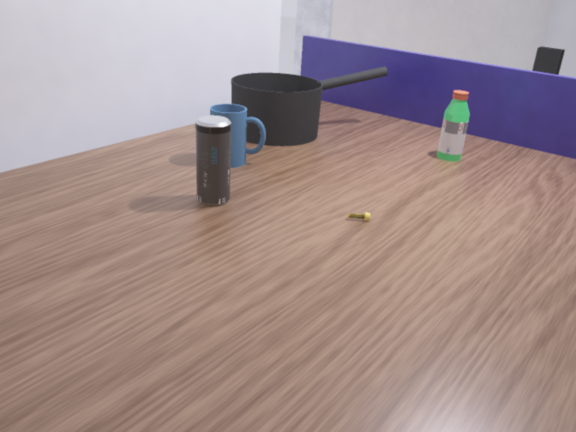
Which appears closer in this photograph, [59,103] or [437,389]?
[437,389]

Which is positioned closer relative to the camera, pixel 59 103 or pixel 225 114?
pixel 225 114

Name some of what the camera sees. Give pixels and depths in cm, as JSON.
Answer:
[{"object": "pot", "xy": [287, 108], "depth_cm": 113.0}, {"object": "bottle", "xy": [454, 128], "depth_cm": 110.9}, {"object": "can", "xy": [213, 160], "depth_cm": 83.5}]

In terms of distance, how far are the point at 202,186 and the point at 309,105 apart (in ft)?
1.289

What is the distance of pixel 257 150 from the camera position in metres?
1.040

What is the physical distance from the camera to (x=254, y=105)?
1.135m

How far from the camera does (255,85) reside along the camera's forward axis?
128.7cm

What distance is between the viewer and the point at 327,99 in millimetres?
1546

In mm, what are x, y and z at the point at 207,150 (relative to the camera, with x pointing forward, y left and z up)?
(829, 122, 98)

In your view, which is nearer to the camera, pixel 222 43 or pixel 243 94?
pixel 243 94

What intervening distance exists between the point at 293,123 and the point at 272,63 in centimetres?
52.8

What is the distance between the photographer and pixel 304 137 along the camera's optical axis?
118.0 centimetres

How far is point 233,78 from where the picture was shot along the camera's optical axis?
1.210 metres

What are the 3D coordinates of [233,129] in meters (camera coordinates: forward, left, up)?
(1.000, 0.099, 0.156)

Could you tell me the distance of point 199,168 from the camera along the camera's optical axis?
0.850 m

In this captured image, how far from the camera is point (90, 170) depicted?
981mm

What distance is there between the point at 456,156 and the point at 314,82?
0.359 metres

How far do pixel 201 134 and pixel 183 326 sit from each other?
1.095 feet
